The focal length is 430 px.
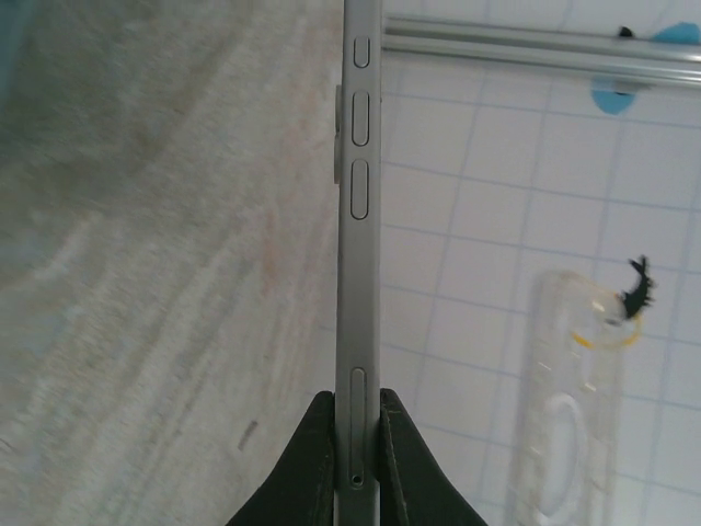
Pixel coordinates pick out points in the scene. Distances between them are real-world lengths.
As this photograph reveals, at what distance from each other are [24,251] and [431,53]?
1.667ft

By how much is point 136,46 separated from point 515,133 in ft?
1.512

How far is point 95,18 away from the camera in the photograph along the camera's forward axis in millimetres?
117

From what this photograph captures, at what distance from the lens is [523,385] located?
18.74 inches

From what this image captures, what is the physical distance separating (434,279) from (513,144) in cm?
18.4

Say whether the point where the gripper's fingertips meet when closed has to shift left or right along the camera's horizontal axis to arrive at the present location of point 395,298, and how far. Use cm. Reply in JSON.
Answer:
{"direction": "right", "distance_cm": 5.4}

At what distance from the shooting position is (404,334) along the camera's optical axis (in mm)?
503

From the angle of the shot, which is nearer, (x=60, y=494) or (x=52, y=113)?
(x=52, y=113)

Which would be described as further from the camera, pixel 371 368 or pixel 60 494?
pixel 60 494

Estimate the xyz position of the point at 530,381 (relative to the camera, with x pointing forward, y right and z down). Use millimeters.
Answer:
(475, 202, 130)

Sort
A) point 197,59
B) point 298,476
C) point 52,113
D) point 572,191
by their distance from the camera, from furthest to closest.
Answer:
point 572,191 > point 197,59 > point 52,113 > point 298,476

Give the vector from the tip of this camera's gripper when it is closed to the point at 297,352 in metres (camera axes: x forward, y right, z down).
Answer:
(0.287, -0.048, 0.045)

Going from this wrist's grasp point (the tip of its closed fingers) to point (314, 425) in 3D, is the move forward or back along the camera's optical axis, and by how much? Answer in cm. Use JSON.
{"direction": "back", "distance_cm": 2.0}

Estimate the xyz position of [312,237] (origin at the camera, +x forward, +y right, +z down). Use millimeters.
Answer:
(359, -31, -23)

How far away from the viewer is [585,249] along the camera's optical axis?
477 mm

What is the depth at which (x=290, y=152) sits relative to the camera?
0.273m

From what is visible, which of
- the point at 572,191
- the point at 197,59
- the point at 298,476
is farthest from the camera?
the point at 572,191

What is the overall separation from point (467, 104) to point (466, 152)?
0.060 metres

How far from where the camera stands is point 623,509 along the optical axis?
0.449 m

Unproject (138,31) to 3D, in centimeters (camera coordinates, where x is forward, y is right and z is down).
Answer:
(13.2, -6.6, -7.3)

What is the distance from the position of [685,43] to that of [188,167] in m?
0.541

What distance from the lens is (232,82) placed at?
191 millimetres

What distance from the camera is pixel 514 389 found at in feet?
1.565

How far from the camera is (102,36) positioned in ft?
0.393

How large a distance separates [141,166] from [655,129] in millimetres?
542

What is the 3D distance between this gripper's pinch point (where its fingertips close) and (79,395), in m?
0.099

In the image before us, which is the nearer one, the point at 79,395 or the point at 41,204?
the point at 41,204
